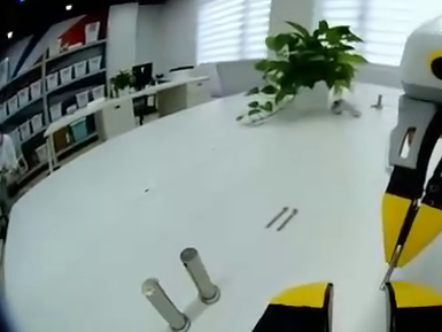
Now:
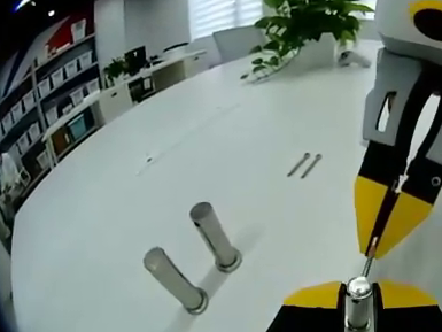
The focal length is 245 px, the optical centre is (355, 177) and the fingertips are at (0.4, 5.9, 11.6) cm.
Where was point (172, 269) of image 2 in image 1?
[163, 297]
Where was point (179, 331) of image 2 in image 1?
out of view
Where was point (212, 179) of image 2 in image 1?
[201, 221]
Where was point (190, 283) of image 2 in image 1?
[176, 309]
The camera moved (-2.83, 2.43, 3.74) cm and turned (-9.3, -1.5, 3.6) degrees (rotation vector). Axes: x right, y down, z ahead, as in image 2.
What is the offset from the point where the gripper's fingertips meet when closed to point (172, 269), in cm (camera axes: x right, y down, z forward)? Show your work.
Match in image 1: (163, 297)
Lens distortion: too large to triangulate
Estimated depth ≈ 12.3 cm
Right of the camera ≈ -12.5 cm
Down from the camera ≈ 6.3 cm
Offset = (right, down, depth) - fingertips = (-12.5, 6.3, 12.3) - (0.4, 5.9, 11.6) = (-12.9, 0.4, 0.7) cm
Between the fingers? no
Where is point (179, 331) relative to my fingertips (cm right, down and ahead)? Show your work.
Match in image 1: out of view, so can't triangulate
Estimated depth ≈ 12.7 cm
Right of the camera ≈ -14.0 cm
Down from the camera ≈ 12.3 cm
Offset = (right, down, depth) - fingertips = (-14.0, 12.3, 12.7) - (0.4, 5.9, 11.6) = (-14.4, 6.4, 1.1) cm
Between the fingers? no
